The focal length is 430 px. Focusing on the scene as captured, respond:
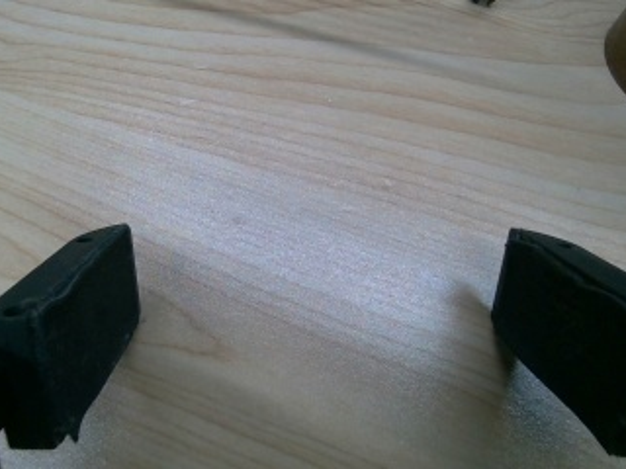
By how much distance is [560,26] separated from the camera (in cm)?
15.2

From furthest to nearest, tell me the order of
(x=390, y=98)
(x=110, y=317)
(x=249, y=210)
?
(x=390, y=98) > (x=249, y=210) > (x=110, y=317)

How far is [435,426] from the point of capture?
0.297 feet

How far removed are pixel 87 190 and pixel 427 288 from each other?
9.2 centimetres

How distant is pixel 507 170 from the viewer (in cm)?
12.2

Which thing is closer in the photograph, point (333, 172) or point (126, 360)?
point (126, 360)

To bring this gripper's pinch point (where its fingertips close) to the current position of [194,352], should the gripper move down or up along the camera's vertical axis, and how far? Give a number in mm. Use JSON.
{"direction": "down", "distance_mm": 18}

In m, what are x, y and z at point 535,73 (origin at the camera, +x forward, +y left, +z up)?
(0.140, -0.070, 0.051)

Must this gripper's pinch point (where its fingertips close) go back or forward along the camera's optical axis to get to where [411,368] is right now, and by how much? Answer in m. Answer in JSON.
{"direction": "back", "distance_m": 0.017}

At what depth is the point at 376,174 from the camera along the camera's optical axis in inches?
4.67

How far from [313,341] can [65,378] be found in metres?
0.052

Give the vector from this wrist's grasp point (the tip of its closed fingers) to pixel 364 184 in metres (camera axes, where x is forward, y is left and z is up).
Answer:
(0.004, -0.014, 0.022)

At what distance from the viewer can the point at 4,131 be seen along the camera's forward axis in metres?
0.117

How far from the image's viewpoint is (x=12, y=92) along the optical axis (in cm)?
12.4

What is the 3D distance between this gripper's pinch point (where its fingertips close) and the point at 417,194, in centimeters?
3.4

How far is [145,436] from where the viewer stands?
8.5 centimetres

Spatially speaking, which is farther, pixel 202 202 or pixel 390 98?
pixel 390 98

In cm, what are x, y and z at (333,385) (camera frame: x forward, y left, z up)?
(9.3, -0.4, -3.3)

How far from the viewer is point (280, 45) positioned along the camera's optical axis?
5.48 inches

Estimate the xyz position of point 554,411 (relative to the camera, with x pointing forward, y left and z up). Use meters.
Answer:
(0.094, -0.051, -0.038)

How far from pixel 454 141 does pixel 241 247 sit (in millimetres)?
69

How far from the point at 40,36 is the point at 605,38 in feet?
0.623

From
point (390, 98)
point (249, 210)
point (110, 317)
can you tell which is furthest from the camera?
point (390, 98)

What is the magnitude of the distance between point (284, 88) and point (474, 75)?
0.198ft

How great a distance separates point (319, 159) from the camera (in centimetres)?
12.0

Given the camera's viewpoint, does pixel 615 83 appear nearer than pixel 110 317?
No
